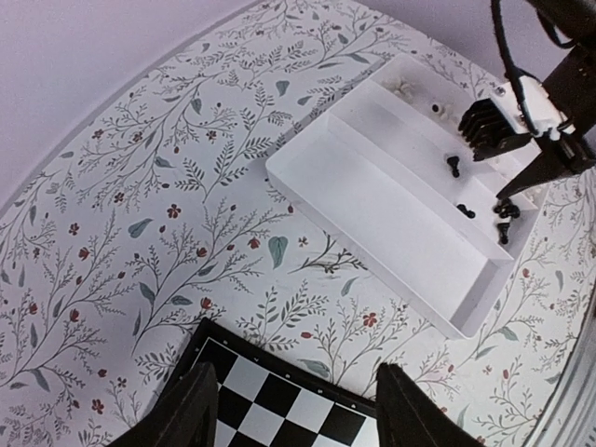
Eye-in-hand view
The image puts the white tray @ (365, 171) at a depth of 34.7 centimeters.
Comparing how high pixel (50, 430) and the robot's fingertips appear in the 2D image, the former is lower.
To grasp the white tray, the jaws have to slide right.
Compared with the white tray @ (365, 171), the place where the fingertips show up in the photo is lower.
